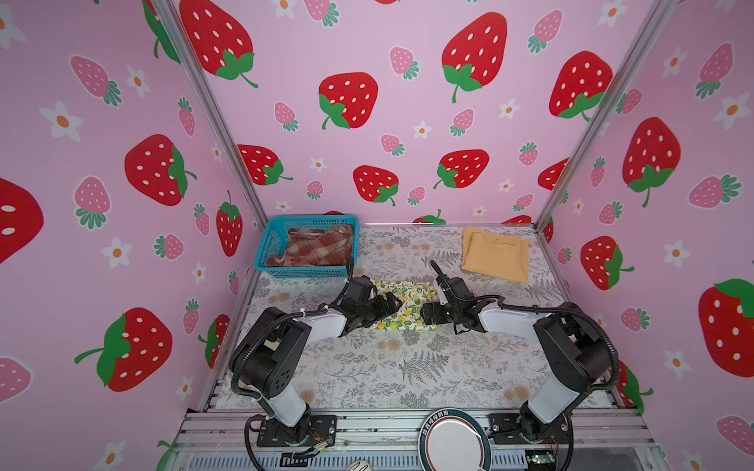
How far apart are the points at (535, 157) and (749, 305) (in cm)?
68.2
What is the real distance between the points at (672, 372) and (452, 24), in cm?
101.5
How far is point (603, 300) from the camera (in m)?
0.90
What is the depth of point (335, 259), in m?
1.08
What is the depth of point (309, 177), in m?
1.09
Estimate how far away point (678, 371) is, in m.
0.67
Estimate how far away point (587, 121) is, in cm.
93.4
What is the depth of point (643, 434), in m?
0.75
